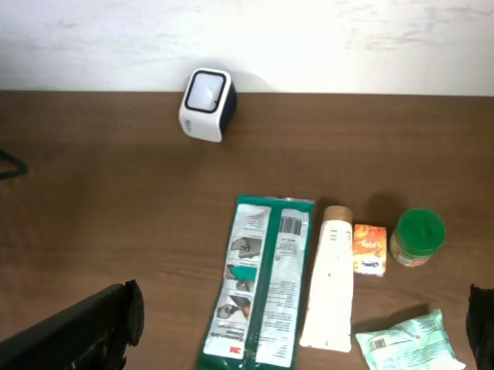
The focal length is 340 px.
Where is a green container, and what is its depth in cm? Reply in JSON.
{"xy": [419, 232], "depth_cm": 47.2}
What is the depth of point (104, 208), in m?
0.635
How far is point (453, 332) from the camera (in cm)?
48.0
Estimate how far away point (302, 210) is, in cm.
58.6
